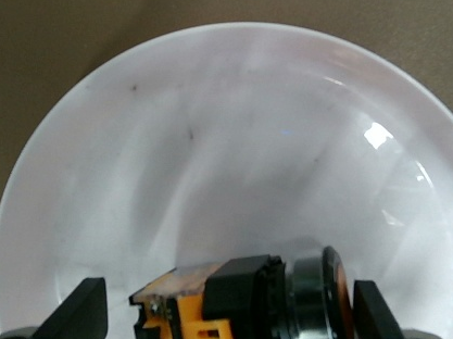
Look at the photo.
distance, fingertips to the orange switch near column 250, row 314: 0.03m
